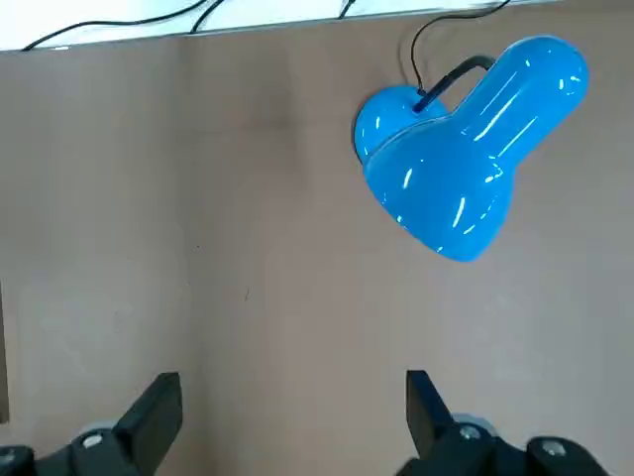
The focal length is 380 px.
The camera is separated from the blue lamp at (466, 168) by twenty-three centimetres.
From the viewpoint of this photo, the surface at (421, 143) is twenty-four centimetres away.
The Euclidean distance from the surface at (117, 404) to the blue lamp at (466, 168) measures fifty-nine centimetres.
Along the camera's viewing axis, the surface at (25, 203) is fifty-six centimetres out.
